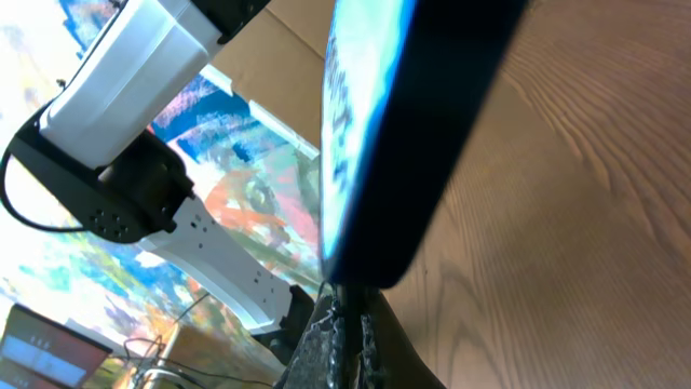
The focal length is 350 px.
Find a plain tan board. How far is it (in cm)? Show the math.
Pixel: (272, 65)
Edges: (262, 106), (312, 51)
Size in the image = sqrt((312 - 262)^2 + (106 - 51)^2) = 74 px
Real size: about 19.2 cm
Depth = focal length * real size / size in the image = 350 * 19.2 / 74 = 90.8 cm
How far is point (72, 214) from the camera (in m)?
0.32
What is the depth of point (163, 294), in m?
1.43
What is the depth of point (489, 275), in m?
0.43
